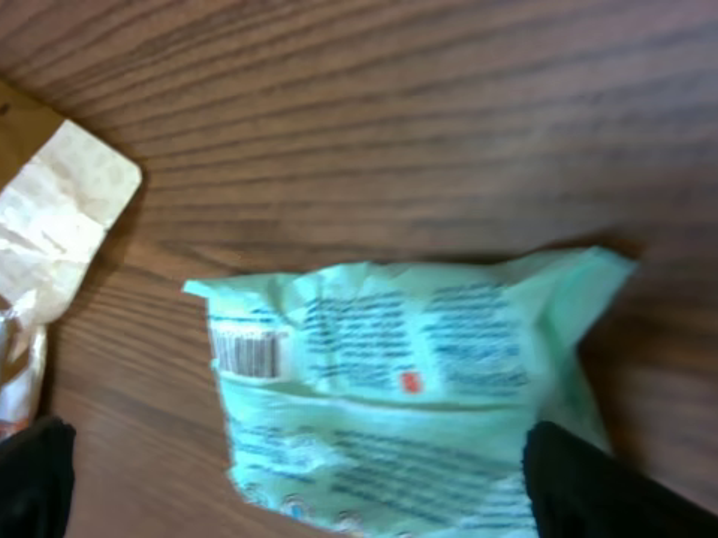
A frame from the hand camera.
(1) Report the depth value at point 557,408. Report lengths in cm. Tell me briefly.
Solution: The camera is 11.1 cm from point 557,408.
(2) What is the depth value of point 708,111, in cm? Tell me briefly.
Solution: 11.1 cm or so.
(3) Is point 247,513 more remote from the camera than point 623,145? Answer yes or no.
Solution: Yes
